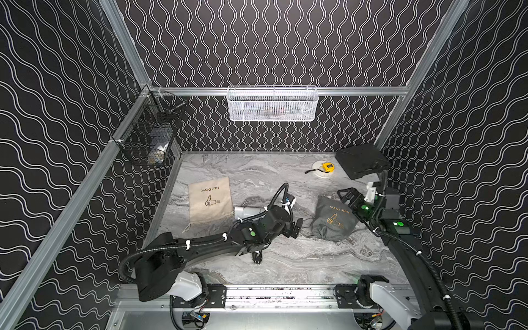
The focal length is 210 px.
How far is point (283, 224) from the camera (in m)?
0.593
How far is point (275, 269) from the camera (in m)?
0.825
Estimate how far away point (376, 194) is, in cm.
62.8
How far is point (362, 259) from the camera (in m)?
0.850
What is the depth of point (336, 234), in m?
0.839
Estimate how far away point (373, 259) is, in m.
0.846
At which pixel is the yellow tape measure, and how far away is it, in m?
(329, 167), 1.126 m
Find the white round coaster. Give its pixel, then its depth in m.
(318, 164), 1.168 m
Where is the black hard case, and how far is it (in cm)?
(354, 161), 113.2 cm
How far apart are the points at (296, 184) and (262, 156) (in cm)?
26.7
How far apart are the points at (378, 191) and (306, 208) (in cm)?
41.9
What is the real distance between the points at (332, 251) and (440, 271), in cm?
39.4
